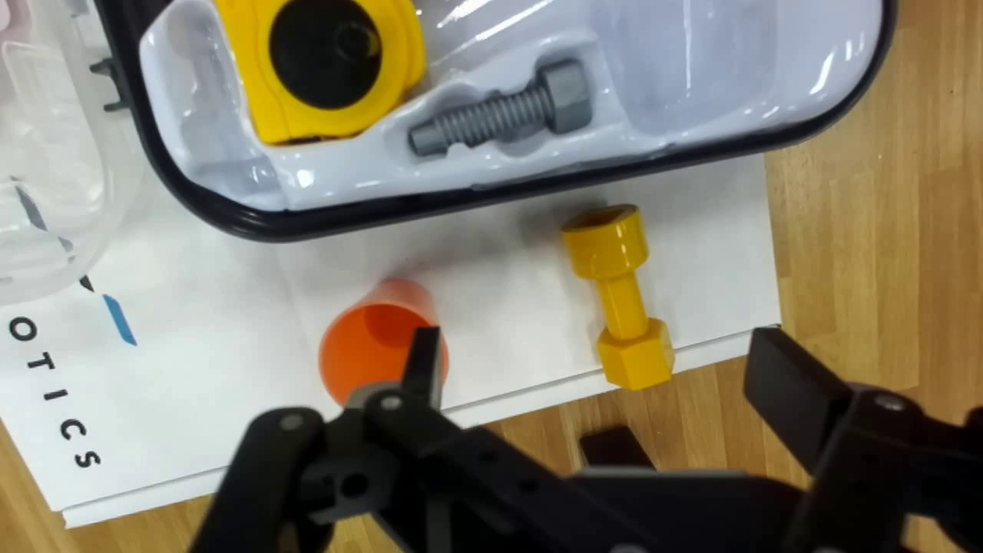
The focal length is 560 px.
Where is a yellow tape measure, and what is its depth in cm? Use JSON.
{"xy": [330, 69], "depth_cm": 15.6}
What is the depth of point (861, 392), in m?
0.121
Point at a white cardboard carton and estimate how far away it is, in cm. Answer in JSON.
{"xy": [253, 330], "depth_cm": 23.0}
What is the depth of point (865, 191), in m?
0.348
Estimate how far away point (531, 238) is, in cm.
22.5
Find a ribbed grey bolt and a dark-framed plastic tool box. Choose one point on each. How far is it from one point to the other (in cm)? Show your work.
Ribbed grey bolt: pixel (499, 114), depth ~ 16.4 cm
Dark-framed plastic tool box: pixel (475, 198), depth ~ 17.6 cm
Offset in the image plane ~ 2.4 cm
Depth offset = 17.6 - 16.4 = 1.2 cm
Distance = sqrt(offset in the image plane**2 + depth offset**2) = sqrt(2.4**2 + 1.2**2) = 2.7 cm
